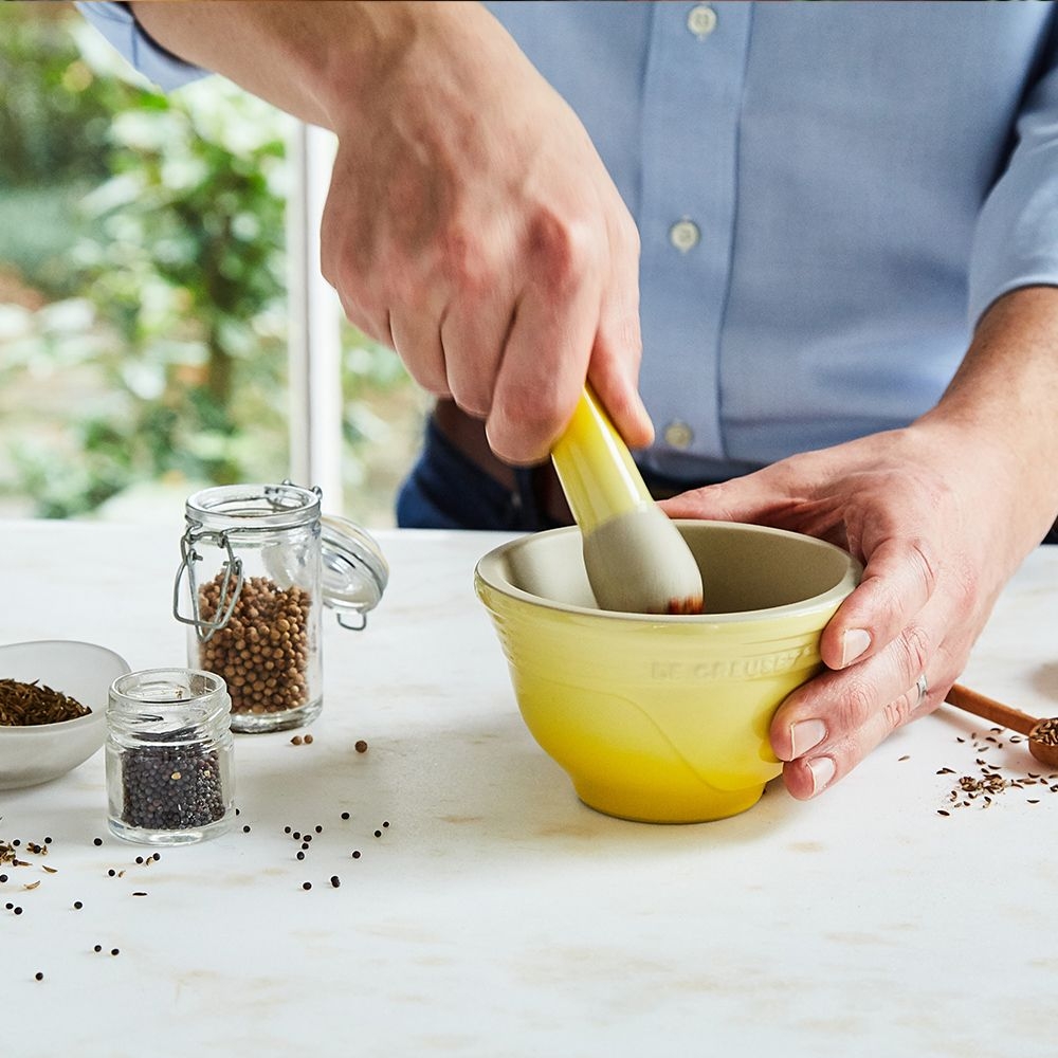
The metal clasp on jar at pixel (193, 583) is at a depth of 72.9cm.
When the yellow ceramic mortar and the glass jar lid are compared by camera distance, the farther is the glass jar lid.
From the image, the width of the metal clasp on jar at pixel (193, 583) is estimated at 2.2cm.
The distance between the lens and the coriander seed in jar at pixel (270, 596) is 73.2cm.
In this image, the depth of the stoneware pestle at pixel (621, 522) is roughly 67.8cm.
